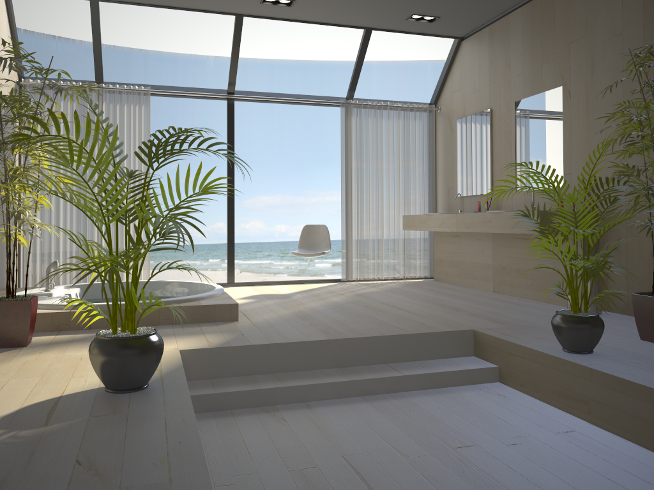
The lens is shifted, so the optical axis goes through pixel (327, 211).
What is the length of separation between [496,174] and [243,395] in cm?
376

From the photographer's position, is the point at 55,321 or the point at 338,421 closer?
the point at 338,421

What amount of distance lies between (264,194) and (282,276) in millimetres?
2456

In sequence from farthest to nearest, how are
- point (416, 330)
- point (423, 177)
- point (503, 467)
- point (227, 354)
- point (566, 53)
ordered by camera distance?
point (423, 177)
point (566, 53)
point (416, 330)
point (227, 354)
point (503, 467)

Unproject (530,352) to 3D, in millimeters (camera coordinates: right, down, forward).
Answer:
(1112, 774, 3091)

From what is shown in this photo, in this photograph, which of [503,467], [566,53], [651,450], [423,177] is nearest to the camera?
[503,467]

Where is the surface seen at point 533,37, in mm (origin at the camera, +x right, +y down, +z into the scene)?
(1885, -1587, 5157)

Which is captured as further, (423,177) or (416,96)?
(416,96)

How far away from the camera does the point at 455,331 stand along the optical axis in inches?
141

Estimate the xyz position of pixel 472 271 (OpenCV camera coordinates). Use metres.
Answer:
(1.51, 0.63, 5.88)

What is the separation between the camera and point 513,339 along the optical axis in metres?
3.33

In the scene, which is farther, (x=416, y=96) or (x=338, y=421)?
(x=416, y=96)

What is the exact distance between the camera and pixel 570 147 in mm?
4711

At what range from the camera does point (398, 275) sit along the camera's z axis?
6623 mm

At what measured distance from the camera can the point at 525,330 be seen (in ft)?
11.8

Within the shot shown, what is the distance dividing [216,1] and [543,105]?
3.13 metres

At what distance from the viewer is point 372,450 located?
2373mm

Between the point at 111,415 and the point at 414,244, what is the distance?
16.4 ft

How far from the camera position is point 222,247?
16.3m

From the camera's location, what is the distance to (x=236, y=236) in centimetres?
1638

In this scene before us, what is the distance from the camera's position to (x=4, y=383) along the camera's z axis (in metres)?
2.45

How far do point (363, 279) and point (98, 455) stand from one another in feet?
16.1

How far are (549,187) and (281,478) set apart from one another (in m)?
2.01
